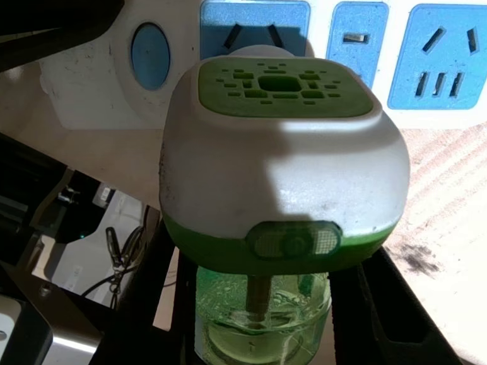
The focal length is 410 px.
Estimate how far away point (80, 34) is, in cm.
13.8
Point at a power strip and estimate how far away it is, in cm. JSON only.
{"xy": [453, 118], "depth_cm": 18.8}
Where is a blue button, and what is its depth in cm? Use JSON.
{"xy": [150, 56], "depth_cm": 16.3}
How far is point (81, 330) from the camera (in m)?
0.357
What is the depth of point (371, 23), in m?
0.161
